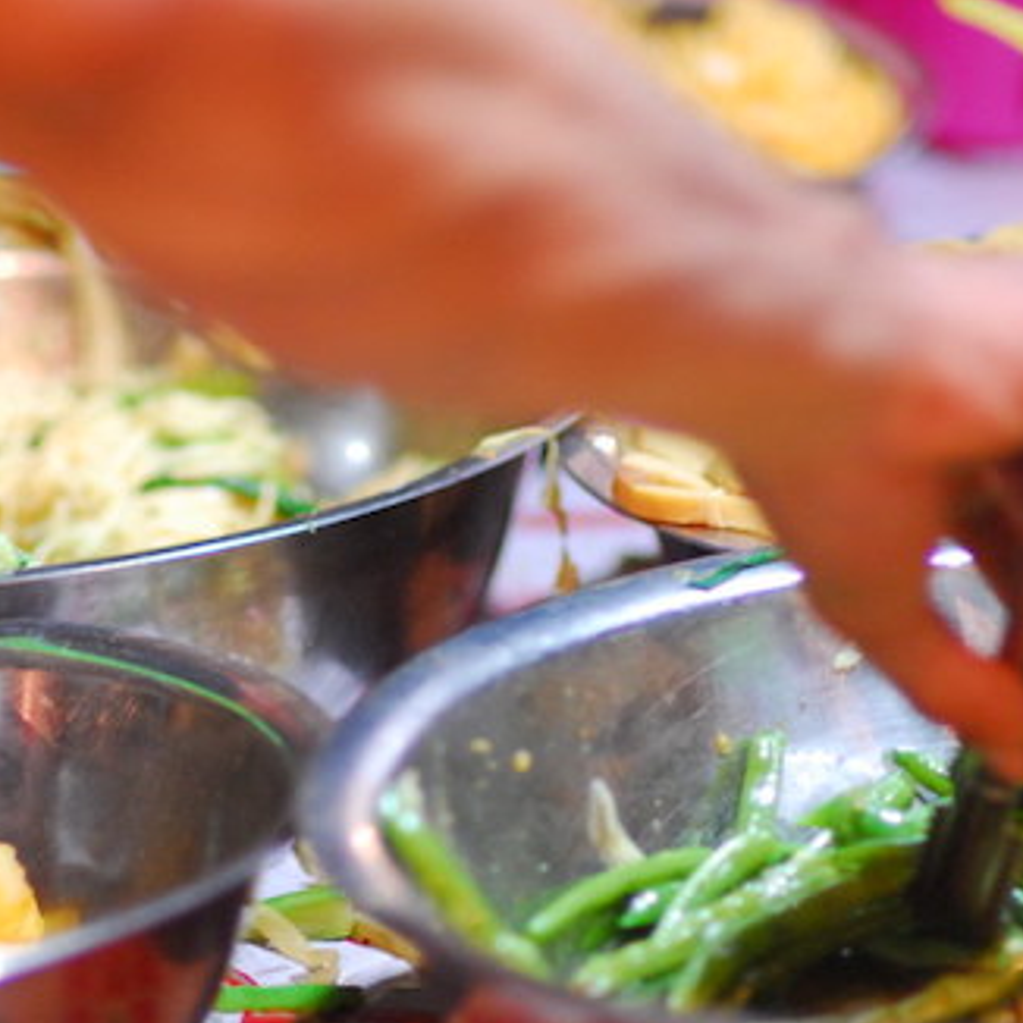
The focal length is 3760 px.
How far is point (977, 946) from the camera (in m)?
0.939
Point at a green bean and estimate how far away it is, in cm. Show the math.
Position in the image: (795, 914)
Endpoints: (666, 996), (921, 845)
Apparent size = √((921 − 666)² + (996 − 845)²) = 296 px
Physical size ≈ 7.4 cm
Depth = focal length × physical size / apparent size = 3760 × 7.4 / 296 = 94.0 cm
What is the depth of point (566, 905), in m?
0.961
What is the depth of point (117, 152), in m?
0.740
